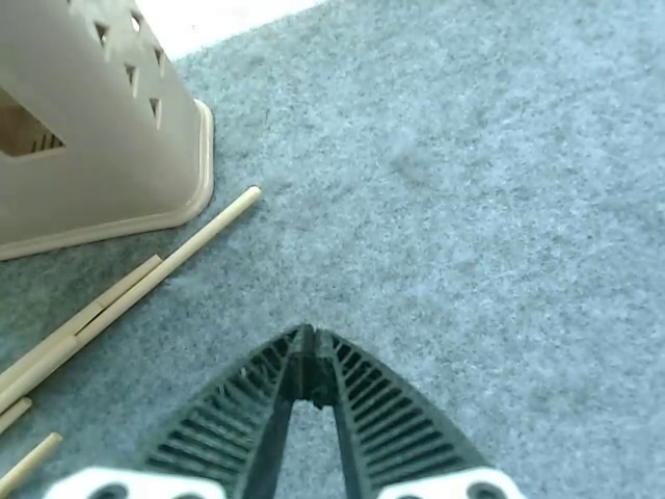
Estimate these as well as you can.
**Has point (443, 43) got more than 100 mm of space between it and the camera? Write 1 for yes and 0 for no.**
1

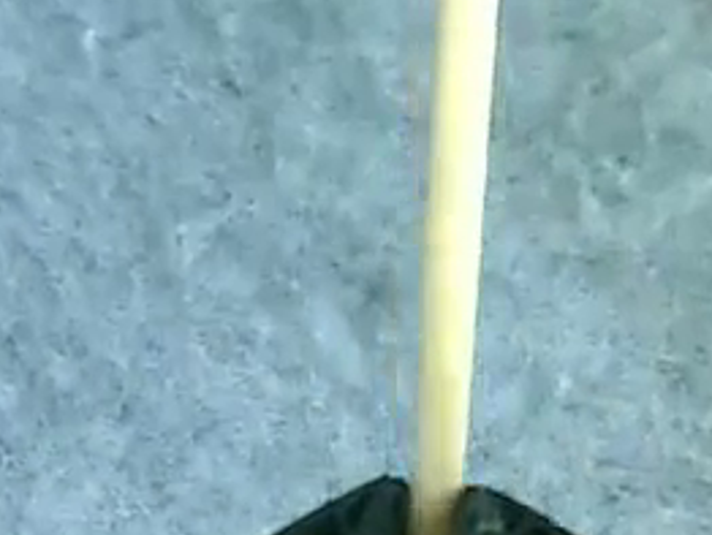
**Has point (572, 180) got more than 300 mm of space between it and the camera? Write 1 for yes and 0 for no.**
0

